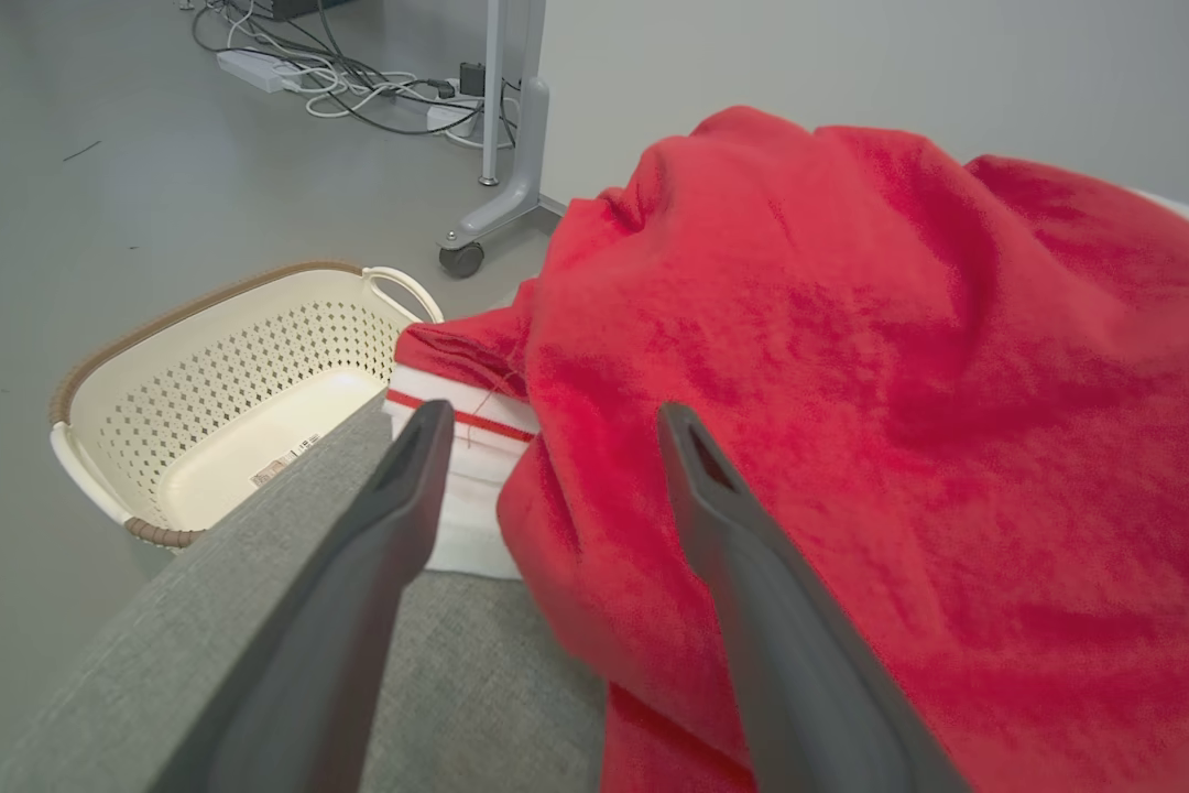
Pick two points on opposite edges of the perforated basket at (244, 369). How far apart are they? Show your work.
True size ~ 31.5 cm
Edges: (85, 493), (377, 266)
Size in the image = sqrt((377 - 85)**2 + (493 - 266)**2) = 370 px
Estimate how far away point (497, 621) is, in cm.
15.2
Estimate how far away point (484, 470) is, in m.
0.16
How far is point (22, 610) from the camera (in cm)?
43.9
